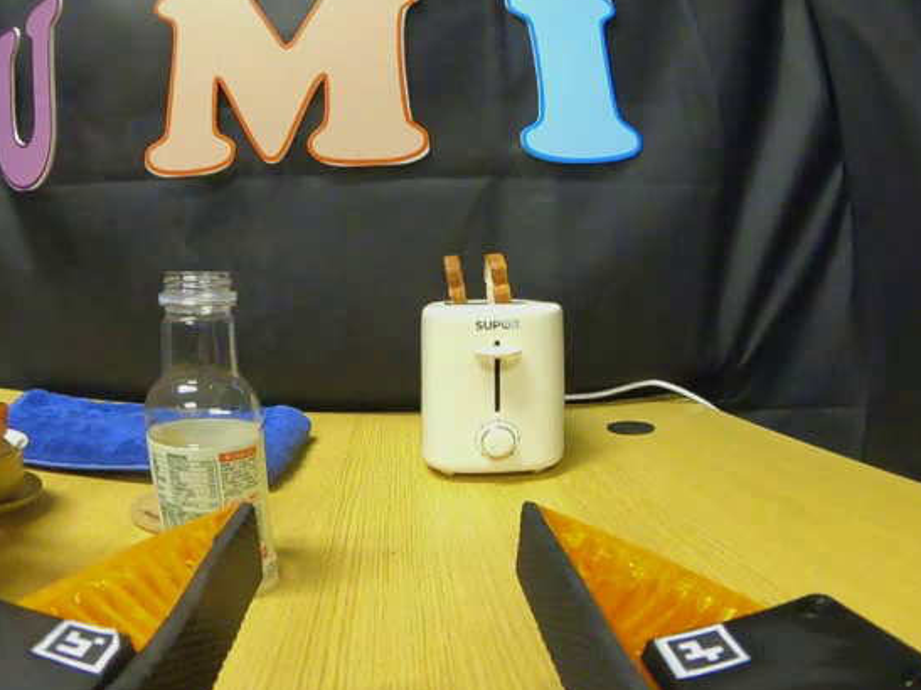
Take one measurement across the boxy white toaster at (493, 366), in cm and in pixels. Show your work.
Actual size ~ 12.3 cm
Opposite edges: (421, 366), (563, 366)
Size in pixels = 563 - 421 = 142 px
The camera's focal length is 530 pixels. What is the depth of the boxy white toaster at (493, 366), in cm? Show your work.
Depth = focal length * actual size / size in pixels = 530 * 12.3 / 142 = 45.9 cm
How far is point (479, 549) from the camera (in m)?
0.310
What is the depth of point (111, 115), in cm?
64.7
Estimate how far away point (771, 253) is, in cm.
61.6
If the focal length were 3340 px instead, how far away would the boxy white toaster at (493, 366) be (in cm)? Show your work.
Depth = focal length * actual size / size in pixels = 3340 * 12.3 / 142 = 289.3 cm
